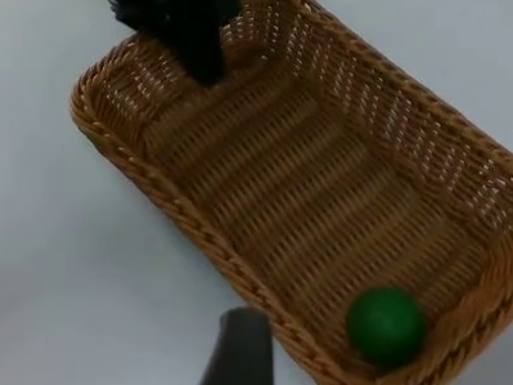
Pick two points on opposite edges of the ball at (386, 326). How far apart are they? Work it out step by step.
Physical size ≈ 4.6 cm
Edges: (359, 352), (416, 300)
Apparent size = √((416 - 359)² + (352 - 300)²) = 77 px
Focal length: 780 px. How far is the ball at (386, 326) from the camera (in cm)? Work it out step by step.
Distance from the camera = focal length · physical size / apparent size = 780 · 4.6 / 77 = 46.6 cm
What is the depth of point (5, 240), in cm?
51.9
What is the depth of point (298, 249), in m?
0.51
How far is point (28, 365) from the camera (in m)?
0.47
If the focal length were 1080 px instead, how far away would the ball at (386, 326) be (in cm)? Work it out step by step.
Distance from the camera = focal length · physical size / apparent size = 1080 · 4.6 / 77 = 64.5 cm
